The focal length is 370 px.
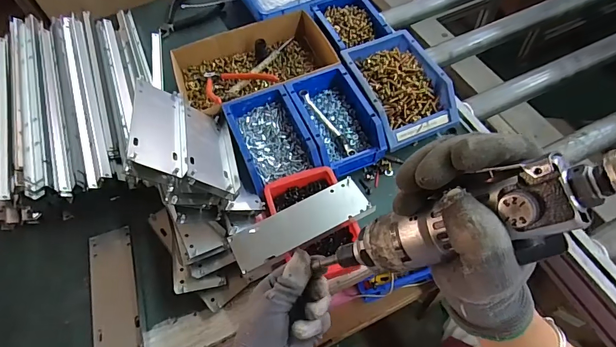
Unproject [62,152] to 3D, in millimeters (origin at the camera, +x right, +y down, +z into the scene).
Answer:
(-347, -29, 534)

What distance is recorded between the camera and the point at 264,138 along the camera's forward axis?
0.58 metres

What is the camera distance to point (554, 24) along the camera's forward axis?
65.48 inches

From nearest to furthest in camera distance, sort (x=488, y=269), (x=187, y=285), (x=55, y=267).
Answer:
1. (x=488, y=269)
2. (x=187, y=285)
3. (x=55, y=267)

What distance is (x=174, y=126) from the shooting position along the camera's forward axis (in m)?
0.50

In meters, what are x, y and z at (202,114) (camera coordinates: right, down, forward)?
(-0.159, -0.088, 0.569)

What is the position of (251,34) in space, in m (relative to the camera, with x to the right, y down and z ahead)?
(-0.106, -0.261, 0.711)

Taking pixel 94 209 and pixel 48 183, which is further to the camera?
pixel 94 209

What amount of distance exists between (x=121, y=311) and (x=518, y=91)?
0.75 metres

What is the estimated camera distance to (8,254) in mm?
529

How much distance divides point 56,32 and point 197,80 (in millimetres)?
288

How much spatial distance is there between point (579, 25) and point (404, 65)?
169.2cm

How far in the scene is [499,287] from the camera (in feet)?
0.64

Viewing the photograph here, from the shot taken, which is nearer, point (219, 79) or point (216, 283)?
point (216, 283)

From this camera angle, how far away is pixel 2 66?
0.69m

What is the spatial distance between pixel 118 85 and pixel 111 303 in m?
0.38

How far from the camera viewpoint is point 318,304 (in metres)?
0.34

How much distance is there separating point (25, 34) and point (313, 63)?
531mm

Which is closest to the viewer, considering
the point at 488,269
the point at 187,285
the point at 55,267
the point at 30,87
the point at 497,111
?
the point at 488,269

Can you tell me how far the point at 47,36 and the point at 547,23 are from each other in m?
1.84

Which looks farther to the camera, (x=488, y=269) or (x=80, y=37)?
(x=80, y=37)

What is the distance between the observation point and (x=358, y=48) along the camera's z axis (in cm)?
62.8

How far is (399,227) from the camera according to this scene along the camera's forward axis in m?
0.24
